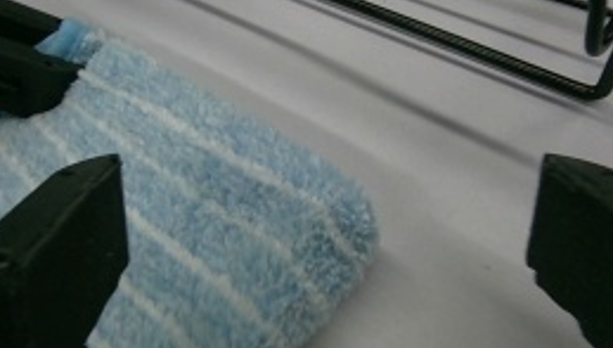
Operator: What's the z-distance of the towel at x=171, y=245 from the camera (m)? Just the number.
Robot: 0.109
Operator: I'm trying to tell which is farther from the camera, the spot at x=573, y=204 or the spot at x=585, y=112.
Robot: spot at x=585, y=112
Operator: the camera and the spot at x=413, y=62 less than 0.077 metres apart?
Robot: nope
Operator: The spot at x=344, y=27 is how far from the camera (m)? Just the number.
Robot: 0.179
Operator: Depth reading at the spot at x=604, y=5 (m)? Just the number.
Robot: 0.103
